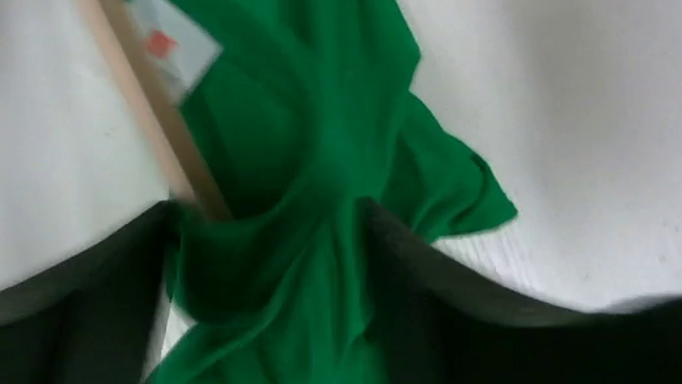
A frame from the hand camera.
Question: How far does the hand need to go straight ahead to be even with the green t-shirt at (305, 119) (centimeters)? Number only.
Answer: 10.3

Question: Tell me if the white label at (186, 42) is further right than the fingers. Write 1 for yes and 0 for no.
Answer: 0

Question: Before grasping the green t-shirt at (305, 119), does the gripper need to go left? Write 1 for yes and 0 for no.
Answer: 0

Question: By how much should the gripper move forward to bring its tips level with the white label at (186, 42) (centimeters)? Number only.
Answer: 14.3

